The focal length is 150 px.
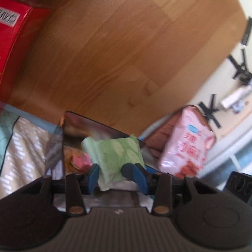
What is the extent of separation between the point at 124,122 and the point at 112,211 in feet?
1.037

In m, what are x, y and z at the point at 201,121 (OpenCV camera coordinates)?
(0.218, -0.016, 0.377)

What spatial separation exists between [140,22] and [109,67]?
100 millimetres

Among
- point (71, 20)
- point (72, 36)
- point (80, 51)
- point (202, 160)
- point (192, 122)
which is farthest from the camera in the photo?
point (202, 160)

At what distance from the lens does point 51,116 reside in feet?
0.898

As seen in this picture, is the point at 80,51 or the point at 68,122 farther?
the point at 80,51

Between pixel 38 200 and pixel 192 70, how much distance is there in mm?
328

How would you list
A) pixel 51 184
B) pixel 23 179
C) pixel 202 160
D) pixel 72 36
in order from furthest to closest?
pixel 202 160 > pixel 72 36 > pixel 23 179 > pixel 51 184

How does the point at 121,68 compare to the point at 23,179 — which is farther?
the point at 121,68

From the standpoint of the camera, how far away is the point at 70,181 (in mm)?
83

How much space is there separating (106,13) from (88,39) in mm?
53

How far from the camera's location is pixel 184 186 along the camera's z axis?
8.5cm

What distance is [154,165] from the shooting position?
27.9 centimetres

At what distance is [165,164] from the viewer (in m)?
0.357

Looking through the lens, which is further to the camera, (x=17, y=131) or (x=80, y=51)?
(x=80, y=51)

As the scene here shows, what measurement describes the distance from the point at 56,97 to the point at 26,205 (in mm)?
256

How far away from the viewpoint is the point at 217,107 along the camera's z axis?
1.314 ft

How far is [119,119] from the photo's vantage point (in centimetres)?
35.9

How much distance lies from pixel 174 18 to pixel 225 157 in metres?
0.616

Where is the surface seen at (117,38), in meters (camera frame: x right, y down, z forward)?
(-0.012, -0.147, 0.210)

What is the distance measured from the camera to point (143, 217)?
51 millimetres

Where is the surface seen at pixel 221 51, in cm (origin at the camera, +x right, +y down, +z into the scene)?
(22.8, -17.8, 25.2)

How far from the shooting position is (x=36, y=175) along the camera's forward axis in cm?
16.9
